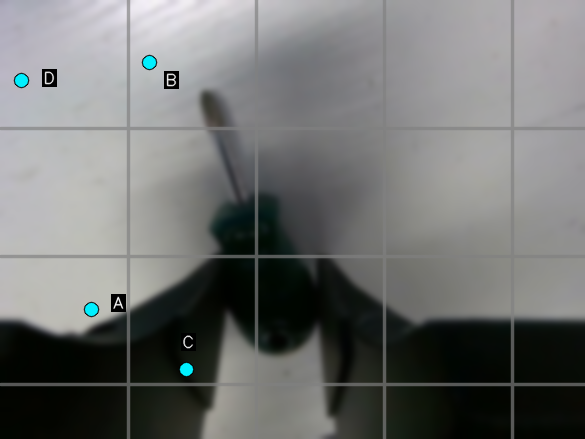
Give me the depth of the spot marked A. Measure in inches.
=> 6 in
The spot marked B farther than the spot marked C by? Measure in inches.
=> 1 in
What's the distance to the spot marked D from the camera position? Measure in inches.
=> 4 in
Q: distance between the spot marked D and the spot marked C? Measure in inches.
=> 4 in
